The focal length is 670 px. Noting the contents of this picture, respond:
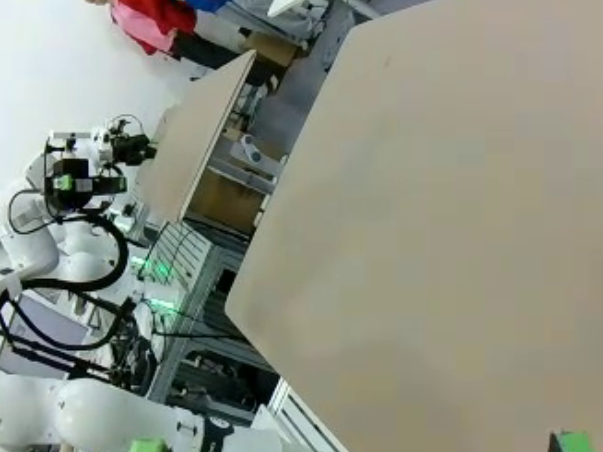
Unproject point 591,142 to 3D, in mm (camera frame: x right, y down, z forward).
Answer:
(252, -75, 547)

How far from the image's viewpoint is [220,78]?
96.55 inches

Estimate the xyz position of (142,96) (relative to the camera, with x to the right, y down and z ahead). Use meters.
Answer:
(-1.266, -1.034, 5.190)

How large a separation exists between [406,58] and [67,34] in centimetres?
452.2

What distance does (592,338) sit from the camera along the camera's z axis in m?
0.459

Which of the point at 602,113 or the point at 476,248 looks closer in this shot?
the point at 602,113

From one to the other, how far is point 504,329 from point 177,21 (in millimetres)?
4729

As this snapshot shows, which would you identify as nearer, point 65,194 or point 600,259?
point 600,259

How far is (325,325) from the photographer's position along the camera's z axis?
2.773 ft

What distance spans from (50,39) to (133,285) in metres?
3.404

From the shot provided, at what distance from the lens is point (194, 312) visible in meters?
2.102

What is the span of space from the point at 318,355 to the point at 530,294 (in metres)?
0.357

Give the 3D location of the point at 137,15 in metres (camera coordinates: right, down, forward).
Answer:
(-1.247, -1.595, 4.816)

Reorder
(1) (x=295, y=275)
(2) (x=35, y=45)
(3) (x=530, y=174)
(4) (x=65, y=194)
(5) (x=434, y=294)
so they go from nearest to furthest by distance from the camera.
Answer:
(3) (x=530, y=174), (5) (x=434, y=294), (1) (x=295, y=275), (4) (x=65, y=194), (2) (x=35, y=45)

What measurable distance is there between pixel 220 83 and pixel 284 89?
10.365 feet

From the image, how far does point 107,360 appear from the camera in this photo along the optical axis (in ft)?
8.485

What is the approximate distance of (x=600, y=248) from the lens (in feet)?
1.606

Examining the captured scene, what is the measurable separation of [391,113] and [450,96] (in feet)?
0.462

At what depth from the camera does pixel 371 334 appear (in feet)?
2.427

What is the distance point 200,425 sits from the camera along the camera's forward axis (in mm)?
1039

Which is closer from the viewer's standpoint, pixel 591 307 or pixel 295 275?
pixel 591 307

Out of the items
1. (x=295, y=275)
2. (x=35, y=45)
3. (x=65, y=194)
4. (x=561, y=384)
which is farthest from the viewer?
(x=35, y=45)

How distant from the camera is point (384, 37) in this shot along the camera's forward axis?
3.559ft
